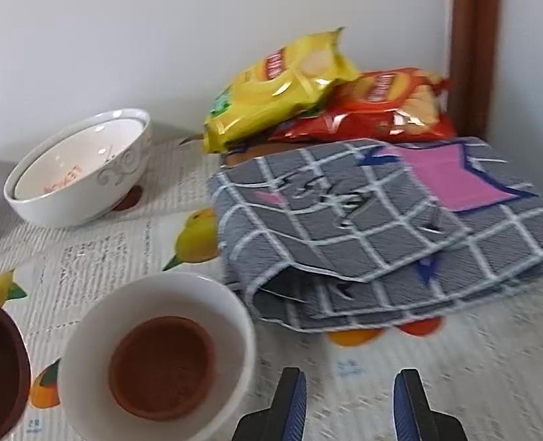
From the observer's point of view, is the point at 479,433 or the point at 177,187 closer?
the point at 479,433

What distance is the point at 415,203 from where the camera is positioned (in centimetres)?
31.2

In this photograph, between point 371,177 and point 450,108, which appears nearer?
point 371,177

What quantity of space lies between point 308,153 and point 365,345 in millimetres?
185

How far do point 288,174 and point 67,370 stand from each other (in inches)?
9.25

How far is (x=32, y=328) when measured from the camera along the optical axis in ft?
1.063

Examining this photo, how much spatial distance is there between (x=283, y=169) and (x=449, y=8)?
0.391 meters

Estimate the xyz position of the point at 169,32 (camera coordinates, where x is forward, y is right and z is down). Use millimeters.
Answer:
(487, -142, -247)

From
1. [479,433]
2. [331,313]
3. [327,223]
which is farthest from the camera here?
[327,223]

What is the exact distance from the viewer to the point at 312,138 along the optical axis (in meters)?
0.447

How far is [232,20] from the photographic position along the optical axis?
1.613 ft

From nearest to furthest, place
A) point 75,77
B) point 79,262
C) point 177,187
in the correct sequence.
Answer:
1. point 79,262
2. point 177,187
3. point 75,77

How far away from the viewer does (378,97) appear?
1.350 ft

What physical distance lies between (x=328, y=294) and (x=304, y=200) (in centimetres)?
9.4

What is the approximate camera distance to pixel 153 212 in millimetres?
423

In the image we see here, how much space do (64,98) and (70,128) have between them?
4.6 cm

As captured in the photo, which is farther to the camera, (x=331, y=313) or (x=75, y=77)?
(x=75, y=77)

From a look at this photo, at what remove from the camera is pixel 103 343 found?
23.9 centimetres

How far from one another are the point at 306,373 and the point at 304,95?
0.891 feet

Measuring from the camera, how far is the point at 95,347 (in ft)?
0.769

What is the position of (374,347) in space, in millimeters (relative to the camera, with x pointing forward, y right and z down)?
(253, 67, 84)

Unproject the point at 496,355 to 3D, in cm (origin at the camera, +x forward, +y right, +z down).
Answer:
(22.7, 14.7, 8.7)

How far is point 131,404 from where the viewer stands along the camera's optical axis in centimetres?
21.9
